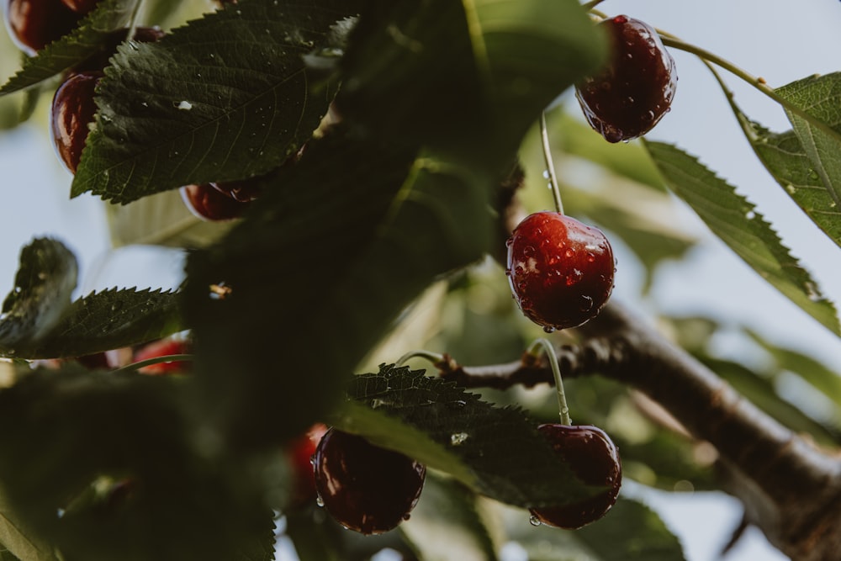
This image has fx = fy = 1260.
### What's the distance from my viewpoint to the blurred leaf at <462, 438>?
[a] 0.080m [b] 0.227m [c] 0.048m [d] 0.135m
b

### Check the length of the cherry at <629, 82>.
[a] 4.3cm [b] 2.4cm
b

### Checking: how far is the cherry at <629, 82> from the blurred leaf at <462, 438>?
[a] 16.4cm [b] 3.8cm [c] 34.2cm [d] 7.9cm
d

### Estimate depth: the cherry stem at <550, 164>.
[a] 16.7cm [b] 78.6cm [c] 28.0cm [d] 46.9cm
c

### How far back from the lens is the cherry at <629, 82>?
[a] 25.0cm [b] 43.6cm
a

